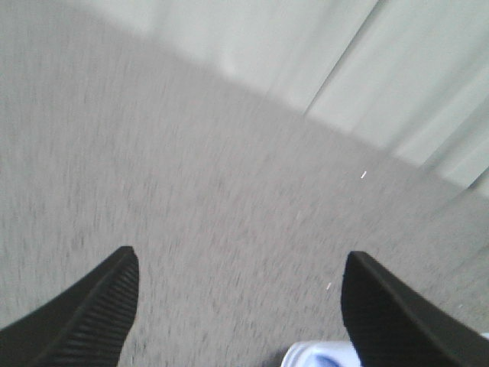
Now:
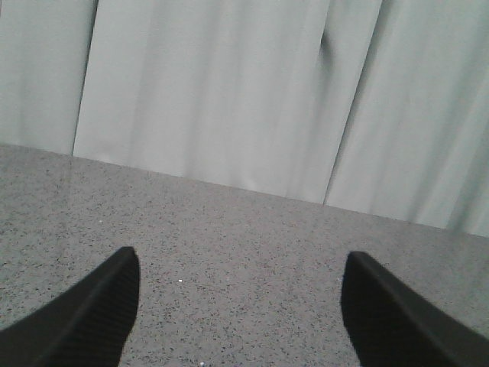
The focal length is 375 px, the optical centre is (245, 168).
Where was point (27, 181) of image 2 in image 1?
out of view
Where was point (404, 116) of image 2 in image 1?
[433, 32]
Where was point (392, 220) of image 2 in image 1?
[371, 146]
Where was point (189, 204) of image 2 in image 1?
[147, 77]
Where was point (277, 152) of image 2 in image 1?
[272, 37]
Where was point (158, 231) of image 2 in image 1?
[97, 105]
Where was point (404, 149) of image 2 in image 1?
[416, 71]
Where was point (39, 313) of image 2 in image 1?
on the gripper
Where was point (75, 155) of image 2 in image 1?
out of view
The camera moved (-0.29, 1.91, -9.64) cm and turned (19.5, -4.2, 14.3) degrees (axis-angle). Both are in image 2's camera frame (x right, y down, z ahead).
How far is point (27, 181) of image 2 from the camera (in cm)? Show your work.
In image 1: out of view, so can't triangulate
Depth ≈ 48.0 cm
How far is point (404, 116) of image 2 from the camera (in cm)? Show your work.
In image 1: (433, 32)
Lens distortion: small
Corrected for the turn = (433, 32) rotated by (-19.5, 4.2, -14.3) degrees = (429, 119)
Disparity in x = 429 - 404 = 25 px
Pixels from centre = 429 - 245 = 184 px
Depth = (focal length * move right - pixels from centre * move ahead) / disparity = (375 * (-0.29) - 184 * (-9.64)) / 25 = (-108.75 - (-1773.76)) / 25 = 1665.01 / 25 = 66.6 cm
